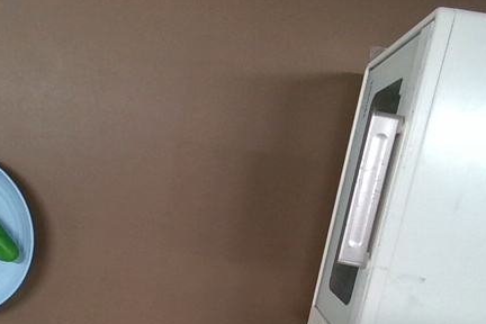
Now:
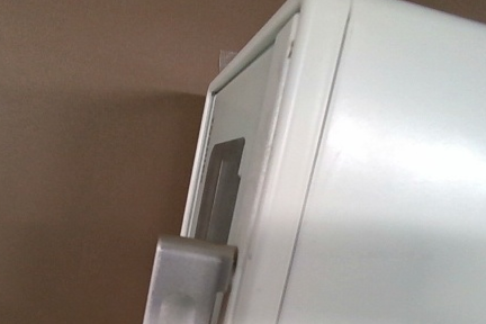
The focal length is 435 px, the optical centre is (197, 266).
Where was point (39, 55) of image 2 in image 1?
[267, 56]
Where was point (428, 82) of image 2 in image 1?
out of view
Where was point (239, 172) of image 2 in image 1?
[399, 91]
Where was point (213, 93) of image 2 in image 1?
[370, 69]
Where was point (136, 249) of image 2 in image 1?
[315, 167]
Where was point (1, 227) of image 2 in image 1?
[239, 153]
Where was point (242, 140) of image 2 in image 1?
[400, 78]
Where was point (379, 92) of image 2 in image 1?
[465, 45]
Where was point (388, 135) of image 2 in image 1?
[469, 61]
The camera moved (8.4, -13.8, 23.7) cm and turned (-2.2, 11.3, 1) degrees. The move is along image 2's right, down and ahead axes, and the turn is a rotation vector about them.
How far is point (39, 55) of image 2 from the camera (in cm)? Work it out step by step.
Same point in image 1: (267, 56)
Lens distortion: small
Corrected for the turn = (267, 56) rotated by (2.2, -11.3, -1) degrees = (177, 37)
Shift in x = 177 − 39 = 138 px
Pixels from centre = 177 − 197 = -20 px
Depth = (focal length × move right − pixels from centre × move ahead) / shift = (435 × 8.4 − (-20) × 23.7) / 138 = (3654 − (-474)) / 138 = 4128 / 138 = 29.9 cm
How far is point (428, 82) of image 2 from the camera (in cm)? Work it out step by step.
Same point in image 1: out of view, so can't triangulate
Depth ≈ 12.6 cm
